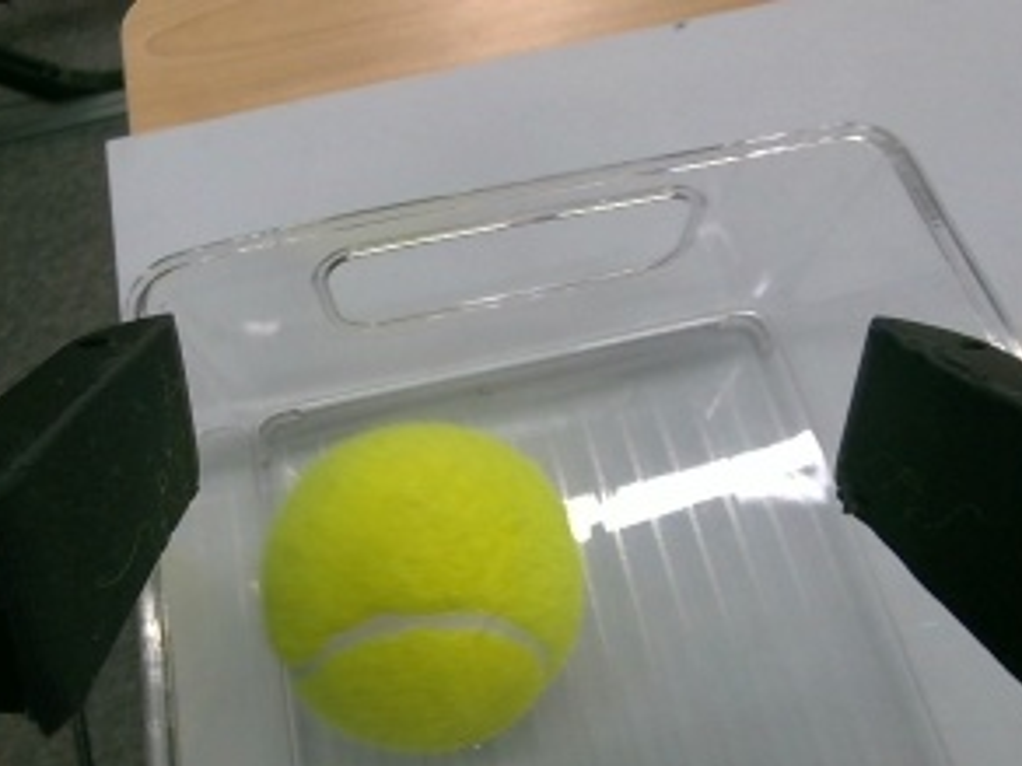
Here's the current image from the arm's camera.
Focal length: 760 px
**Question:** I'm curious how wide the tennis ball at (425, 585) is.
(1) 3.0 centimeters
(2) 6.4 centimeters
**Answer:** 2

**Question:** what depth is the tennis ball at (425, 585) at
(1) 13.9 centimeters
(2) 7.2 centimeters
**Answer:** 1

